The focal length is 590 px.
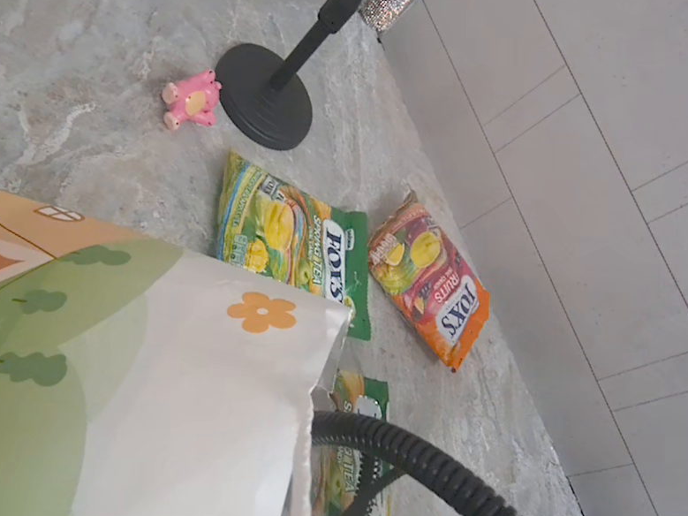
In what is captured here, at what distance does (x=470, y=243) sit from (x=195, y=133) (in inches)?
17.37

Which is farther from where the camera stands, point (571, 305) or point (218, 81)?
point (571, 305)

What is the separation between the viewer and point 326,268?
22.05 inches

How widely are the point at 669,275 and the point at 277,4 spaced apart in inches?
20.82

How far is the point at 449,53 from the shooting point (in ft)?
2.753

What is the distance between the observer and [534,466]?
686 millimetres

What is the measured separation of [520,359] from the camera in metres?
0.814

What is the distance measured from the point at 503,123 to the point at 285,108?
31.6 centimetres

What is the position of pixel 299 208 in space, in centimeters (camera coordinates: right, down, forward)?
(-4.7, -4.2, 55.8)

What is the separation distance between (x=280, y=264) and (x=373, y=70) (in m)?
0.381

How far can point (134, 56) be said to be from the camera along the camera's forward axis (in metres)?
0.533

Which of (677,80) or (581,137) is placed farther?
(581,137)

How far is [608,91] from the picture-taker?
718mm

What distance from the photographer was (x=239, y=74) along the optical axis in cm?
59.9

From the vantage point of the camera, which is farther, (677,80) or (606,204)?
(606,204)

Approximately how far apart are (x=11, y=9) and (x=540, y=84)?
590 mm

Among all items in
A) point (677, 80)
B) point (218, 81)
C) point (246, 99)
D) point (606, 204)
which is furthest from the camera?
point (606, 204)

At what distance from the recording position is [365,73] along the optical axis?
2.564 ft

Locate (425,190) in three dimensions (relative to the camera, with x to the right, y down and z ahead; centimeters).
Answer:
(9.4, -7.6, 76.2)

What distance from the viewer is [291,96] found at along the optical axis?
63.7cm

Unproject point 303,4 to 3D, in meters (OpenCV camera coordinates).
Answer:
(-0.059, -0.293, 0.752)

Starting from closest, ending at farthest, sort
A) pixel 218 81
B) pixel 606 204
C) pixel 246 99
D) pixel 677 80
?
pixel 218 81 → pixel 246 99 → pixel 677 80 → pixel 606 204

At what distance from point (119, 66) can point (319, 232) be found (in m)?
0.231
